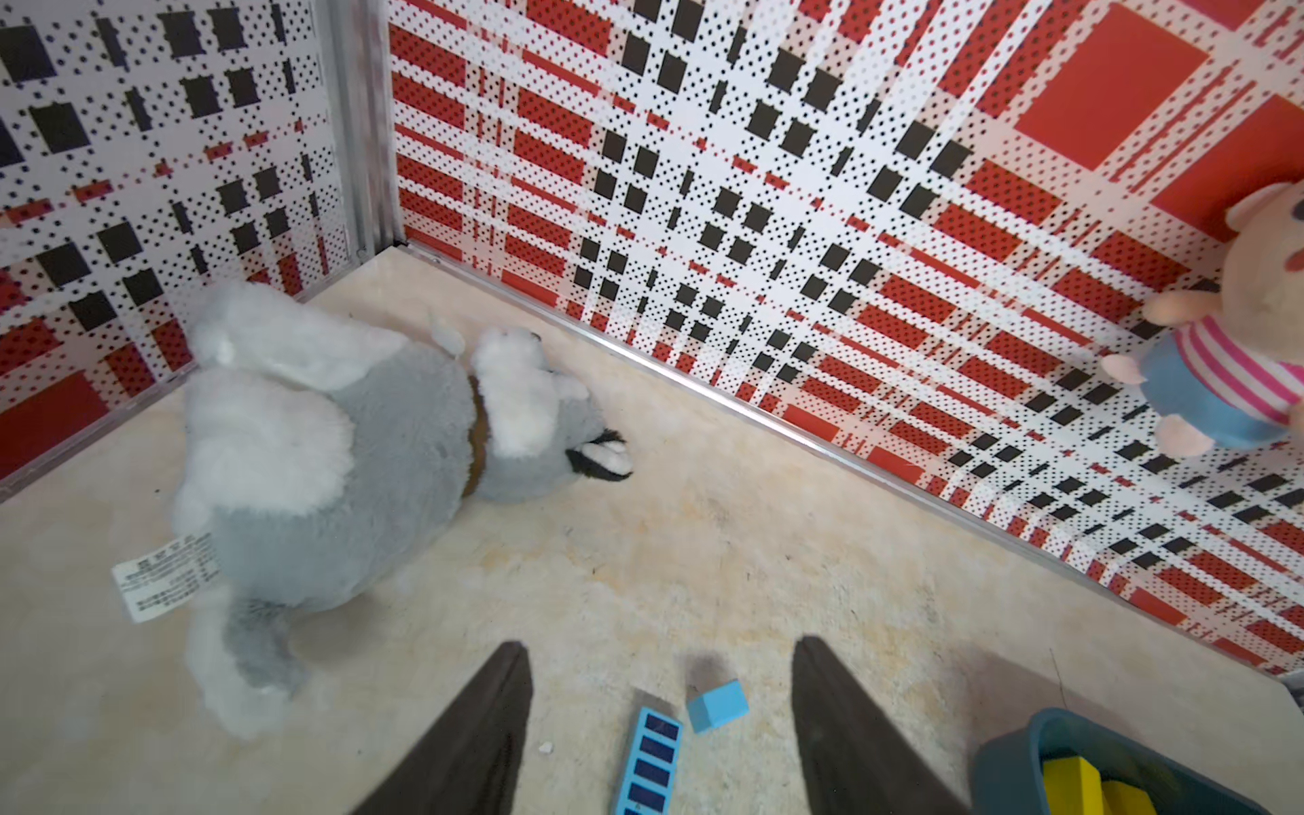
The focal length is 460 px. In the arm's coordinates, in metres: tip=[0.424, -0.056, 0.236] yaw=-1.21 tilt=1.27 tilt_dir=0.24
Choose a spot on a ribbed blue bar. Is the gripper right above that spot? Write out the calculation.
Ribbed blue bar: pixel (648, 763)
Going straight down, the gripper lands at: (514, 799)
Offset right in the image ≈ 0.070 m
Offset up in the image ≈ 0.015 m
Image right, in the arm's axes = (cos(yaw), sin(yaw)) = (cos(-1.21), sin(-1.21)) = (0.353, -0.936)
Image up, in the arm's axes = (-sin(yaw), cos(yaw)) = (0.936, 0.353)
Move = offset right * image right + offset up * image up = 0.070 * (0.353, -0.936) + 0.015 * (0.936, 0.353) = (0.039, -0.060) m
New position = tip + move = (0.424, -0.056) + (0.039, -0.060) = (0.463, -0.116) m
Length of the move = sqrt(0.039^2 + (-0.060)^2) = 0.072 m
Lined up (within 0.02 m)? 0.072 >= 0.02, so no
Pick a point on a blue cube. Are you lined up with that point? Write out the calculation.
Blue cube: pixel (716, 705)
Going straight down, the gripper lands at: (514, 799)
Offset right in the image ≈ 0.109 m
Offset up in the image ≈ 0.042 m
Image right, in the arm's axes = (cos(yaw), sin(yaw)) = (cos(-1.21), sin(-1.21)) = (0.353, -0.936)
Image up, in the arm's axes = (-sin(yaw), cos(yaw)) = (0.936, 0.353)
Move = offset right * image right + offset up * image up = 0.109 * (0.353, -0.936) + 0.042 * (0.936, 0.353) = (0.078, -0.087) m
New position = tip + move = (0.424, -0.056) + (0.078, -0.087) = (0.502, -0.143) m
Length of the move = sqrt(0.078^2 + (-0.087)^2) = 0.117 m
Lined up (within 0.02 m)? 0.117 >= 0.02, so no
